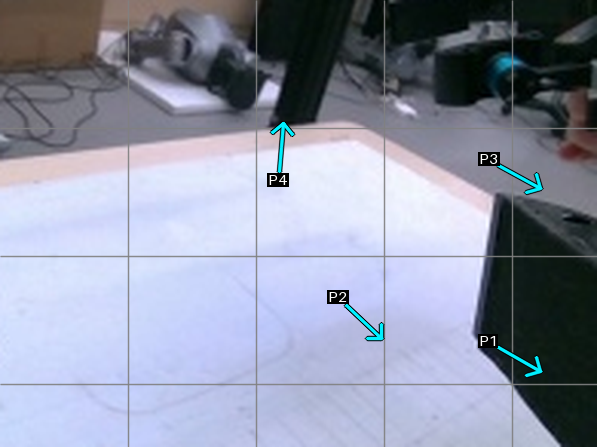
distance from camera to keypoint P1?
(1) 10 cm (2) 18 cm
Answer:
1
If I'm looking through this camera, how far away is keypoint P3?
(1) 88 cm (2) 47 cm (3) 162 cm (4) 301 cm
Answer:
4
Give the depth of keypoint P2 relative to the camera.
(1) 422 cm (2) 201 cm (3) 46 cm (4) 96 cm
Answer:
3
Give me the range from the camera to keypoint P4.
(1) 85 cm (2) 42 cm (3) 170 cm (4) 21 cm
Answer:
3
